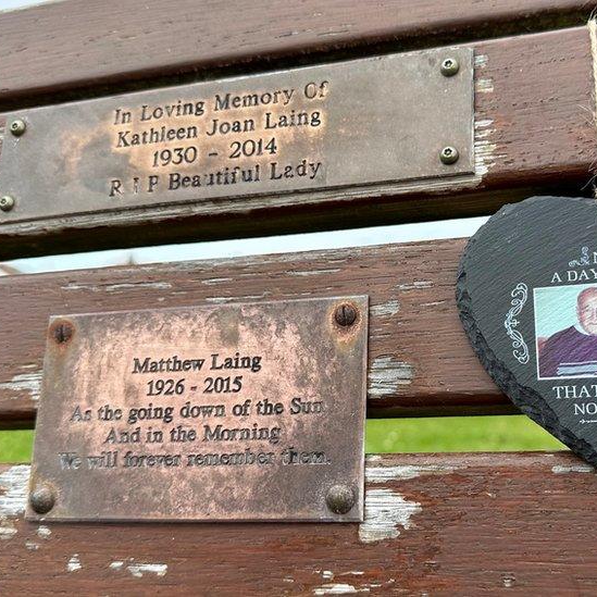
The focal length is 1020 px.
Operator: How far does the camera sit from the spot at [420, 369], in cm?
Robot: Approximately 32.6 centimetres.
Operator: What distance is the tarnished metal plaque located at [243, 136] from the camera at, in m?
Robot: Approximately 0.365 metres.
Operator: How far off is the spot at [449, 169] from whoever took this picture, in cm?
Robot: Approximately 34.0 centimetres.
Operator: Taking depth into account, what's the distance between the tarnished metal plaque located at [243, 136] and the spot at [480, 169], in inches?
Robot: Approximately 3.5 inches.
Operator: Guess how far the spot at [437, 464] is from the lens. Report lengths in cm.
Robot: Approximately 31.8 centimetres.
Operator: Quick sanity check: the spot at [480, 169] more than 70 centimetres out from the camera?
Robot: No.
